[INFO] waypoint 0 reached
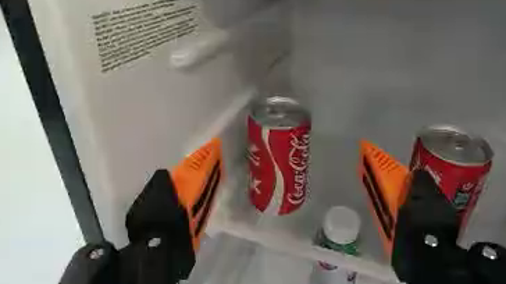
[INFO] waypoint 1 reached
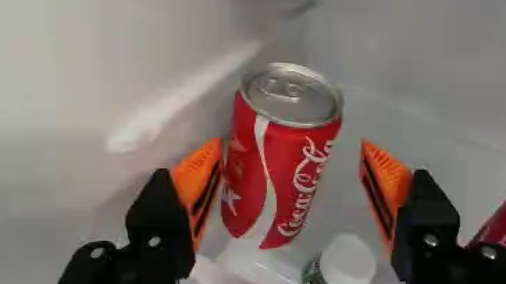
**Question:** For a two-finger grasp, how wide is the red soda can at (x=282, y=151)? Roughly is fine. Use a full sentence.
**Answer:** The true width of the red soda can at (x=282, y=151) is 5 cm.

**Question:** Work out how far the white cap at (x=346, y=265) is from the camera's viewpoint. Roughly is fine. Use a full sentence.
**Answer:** The distance between the lens and the white cap at (x=346, y=265) is 24 cm.

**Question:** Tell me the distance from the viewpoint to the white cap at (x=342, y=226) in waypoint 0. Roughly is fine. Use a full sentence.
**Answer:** The distance between the lens and the white cap at (x=342, y=226) in waypoint 0 is 35 cm.

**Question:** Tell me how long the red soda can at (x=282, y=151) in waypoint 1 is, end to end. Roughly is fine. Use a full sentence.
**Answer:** The actual length of the red soda can at (x=282, y=151) in waypoint 1 is close to 11 cm.

